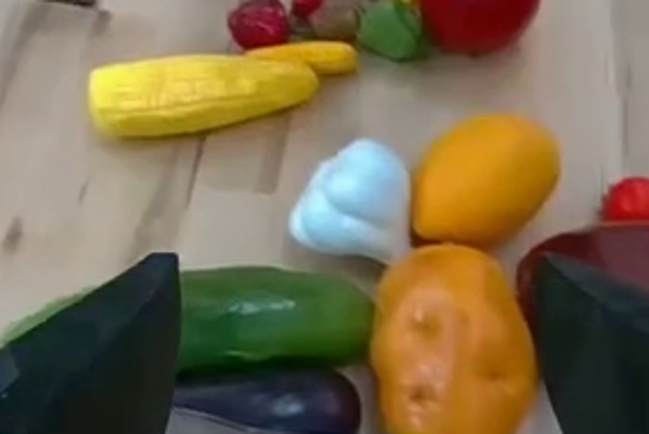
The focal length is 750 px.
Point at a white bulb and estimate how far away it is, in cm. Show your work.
Position in the image: (352, 196)
Opposite edges: (345, 255), (362, 139)
Size in the image = sqrt((362 - 345)**2 + (255 - 139)**2) = 117 px
Real size ~ 5.2 cm
Depth = focal length * real size / size in the image = 750 * 5.2 / 117 = 33.3 cm
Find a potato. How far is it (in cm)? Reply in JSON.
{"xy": [452, 336], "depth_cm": 28.4}
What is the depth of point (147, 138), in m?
0.41
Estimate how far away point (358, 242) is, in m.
0.33
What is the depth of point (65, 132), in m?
0.41
